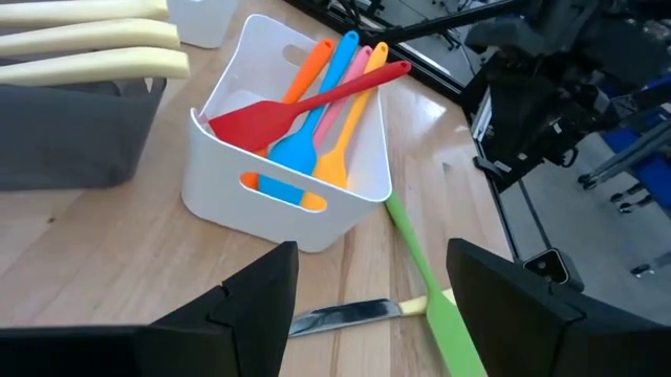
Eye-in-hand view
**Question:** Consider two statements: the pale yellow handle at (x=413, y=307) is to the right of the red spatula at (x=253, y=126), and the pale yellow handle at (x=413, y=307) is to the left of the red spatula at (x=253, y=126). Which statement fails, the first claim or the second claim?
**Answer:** the second claim

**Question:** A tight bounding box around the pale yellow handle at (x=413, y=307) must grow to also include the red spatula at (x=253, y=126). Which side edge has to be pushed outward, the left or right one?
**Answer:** left

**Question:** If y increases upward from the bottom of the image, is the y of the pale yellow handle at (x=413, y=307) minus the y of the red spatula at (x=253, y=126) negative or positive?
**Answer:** negative

